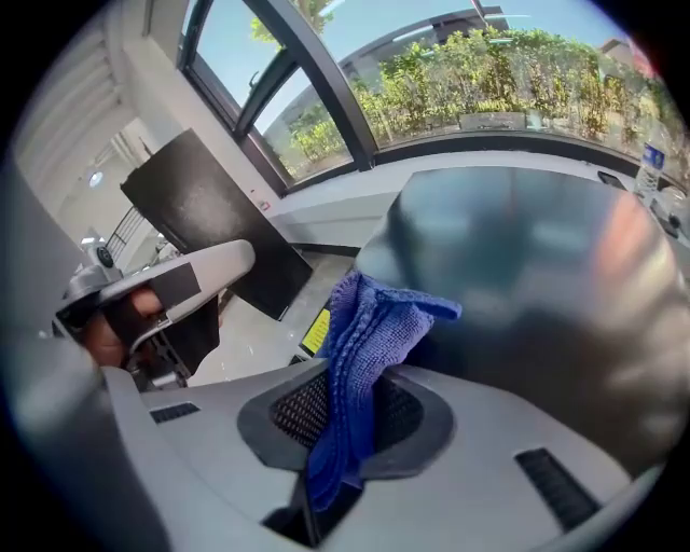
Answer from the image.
> the cloth near x=366, y=343 further from lens than the spot at pixel x=363, y=205
Nope
> the spot at pixel x=358, y=376 further from lens than the spot at pixel x=286, y=192
Nope
> the spot at pixel x=457, y=157 further from lens than the spot at pixel x=307, y=388
Yep
> the spot at pixel x=268, y=205 further from lens than the spot at pixel x=349, y=368
Yep
> Give an estimate of the distance between the cloth near x=366, y=343 and the spot at pixel x=363, y=205. [m] Digits only.
0.578
> need distance the spot at pixel x=349, y=368 to the spot at pixel x=268, y=205
[m] Digits only.
1.475
> Judging from the image, how far is the spot at pixel x=457, y=157 from the spot at pixel x=307, y=388 (m)? Digits only.
0.704
> how far the spot at pixel x=358, y=376 from the spot at pixel x=286, y=192
[m] Digits only.
1.511
